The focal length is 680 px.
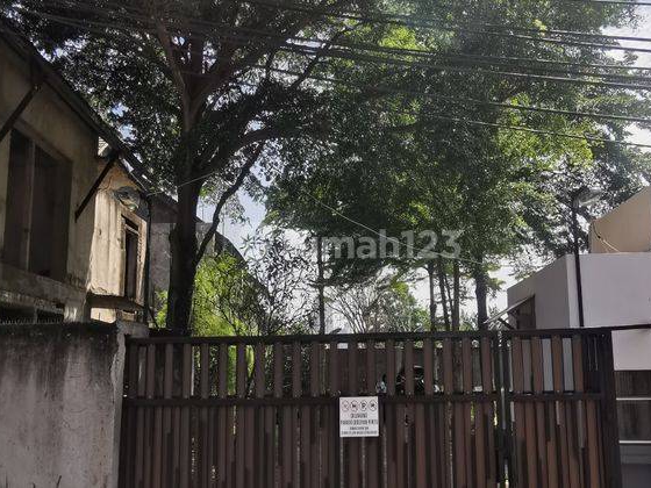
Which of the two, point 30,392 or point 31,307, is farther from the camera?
point 31,307

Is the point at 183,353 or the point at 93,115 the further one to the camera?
the point at 93,115

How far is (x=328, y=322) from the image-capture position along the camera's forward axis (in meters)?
21.1

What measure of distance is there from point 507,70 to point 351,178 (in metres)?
3.46

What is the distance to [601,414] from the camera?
593 cm

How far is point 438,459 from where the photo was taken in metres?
6.03

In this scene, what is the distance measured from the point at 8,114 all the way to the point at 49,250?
302cm

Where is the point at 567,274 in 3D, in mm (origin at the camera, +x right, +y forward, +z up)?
(3950, 10943, -502)

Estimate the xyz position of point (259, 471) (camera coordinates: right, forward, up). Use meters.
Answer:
(-0.59, 6.11, -2.03)

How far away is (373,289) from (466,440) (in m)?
16.4

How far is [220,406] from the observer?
6.21 metres

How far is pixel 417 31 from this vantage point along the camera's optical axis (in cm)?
1322

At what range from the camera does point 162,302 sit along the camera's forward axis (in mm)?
22284

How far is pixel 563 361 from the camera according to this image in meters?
5.97

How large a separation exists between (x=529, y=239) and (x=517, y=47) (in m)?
12.6

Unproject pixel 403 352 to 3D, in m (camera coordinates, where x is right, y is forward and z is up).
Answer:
(0.72, 6.20, -1.00)

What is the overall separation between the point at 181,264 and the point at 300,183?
2.68 m

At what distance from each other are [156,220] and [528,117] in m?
14.1

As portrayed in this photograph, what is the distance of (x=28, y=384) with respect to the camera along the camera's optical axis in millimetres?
6003

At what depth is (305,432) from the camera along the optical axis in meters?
6.14

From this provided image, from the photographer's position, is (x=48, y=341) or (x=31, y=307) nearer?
(x=48, y=341)
